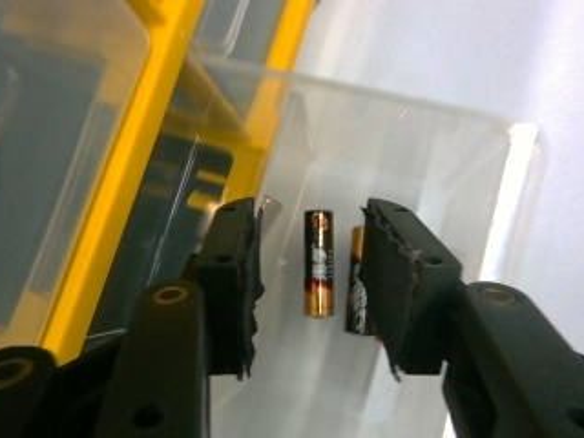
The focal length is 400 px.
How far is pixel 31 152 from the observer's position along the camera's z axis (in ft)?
0.306

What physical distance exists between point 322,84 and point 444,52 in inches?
5.37

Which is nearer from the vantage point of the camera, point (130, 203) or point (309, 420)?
point (130, 203)

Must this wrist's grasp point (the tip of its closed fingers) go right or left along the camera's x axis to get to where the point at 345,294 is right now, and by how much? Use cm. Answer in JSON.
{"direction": "right", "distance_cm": 2.4}

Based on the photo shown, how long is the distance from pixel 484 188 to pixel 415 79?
11.9 cm

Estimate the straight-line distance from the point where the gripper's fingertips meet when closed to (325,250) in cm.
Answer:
7.4

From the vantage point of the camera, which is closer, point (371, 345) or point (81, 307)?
point (81, 307)

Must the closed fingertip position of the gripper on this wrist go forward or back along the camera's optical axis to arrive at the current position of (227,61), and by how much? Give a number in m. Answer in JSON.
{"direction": "forward", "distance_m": 0.021}

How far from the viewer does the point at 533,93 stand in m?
0.216

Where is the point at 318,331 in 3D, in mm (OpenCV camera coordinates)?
(14, 60, 212)

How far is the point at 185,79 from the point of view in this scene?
0.498 feet

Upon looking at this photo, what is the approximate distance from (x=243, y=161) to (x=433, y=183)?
10.0 cm

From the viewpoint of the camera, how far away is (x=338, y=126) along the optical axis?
15.7 centimetres

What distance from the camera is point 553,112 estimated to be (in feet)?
0.699

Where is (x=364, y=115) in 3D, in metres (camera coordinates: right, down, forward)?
(0.025, -0.036, 0.139)

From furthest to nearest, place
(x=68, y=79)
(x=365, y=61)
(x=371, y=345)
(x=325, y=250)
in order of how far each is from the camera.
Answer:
(x=365, y=61) → (x=371, y=345) → (x=325, y=250) → (x=68, y=79)

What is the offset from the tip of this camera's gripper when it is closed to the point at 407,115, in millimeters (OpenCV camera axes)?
(33, -41, 15)

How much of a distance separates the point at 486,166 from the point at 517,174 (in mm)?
24

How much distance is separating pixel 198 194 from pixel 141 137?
95 millimetres

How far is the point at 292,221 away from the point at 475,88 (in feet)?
0.408

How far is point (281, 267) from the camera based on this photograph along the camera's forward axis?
0.222m

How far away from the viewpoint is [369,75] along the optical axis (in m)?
0.234

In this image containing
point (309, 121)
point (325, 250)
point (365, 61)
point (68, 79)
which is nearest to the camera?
point (68, 79)

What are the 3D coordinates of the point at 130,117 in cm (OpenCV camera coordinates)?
(-4.9, -3.1, 11.9)

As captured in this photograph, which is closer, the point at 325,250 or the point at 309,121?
the point at 309,121

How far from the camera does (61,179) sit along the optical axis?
0.337 feet

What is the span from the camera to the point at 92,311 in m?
0.117
